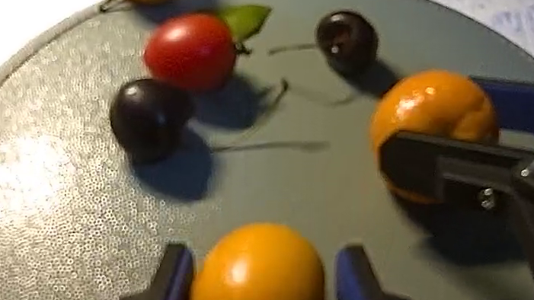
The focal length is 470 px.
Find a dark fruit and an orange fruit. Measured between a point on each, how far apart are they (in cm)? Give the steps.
Dark fruit: at (148, 114), depth ~ 14.3 cm
Orange fruit: at (258, 289), depth ~ 9.9 cm
Offset in the image plane ~ 5.4 cm
Depth offset = 14.3 - 9.9 = 4.4 cm
Straight-line distance = sqrt(offset in the image plane**2 + depth offset**2) = sqrt(5.4**2 + 4.4**2) = 7.0 cm
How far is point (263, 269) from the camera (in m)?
0.102
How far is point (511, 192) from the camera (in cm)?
10.3
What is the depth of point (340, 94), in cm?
19.2
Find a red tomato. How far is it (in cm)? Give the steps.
Pixel: (190, 52)
Edge pixels: (151, 36), (234, 64)
Span in pixels = sqrt((234 - 151)**2 + (64 - 36)**2) = 88 px
Actual span ~ 3.2 cm
Distance = focal length * actual span / span in pixels = 470 * 3.2 / 88 = 17.1 cm
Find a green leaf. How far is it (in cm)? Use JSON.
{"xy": [246, 21], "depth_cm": 21.3}
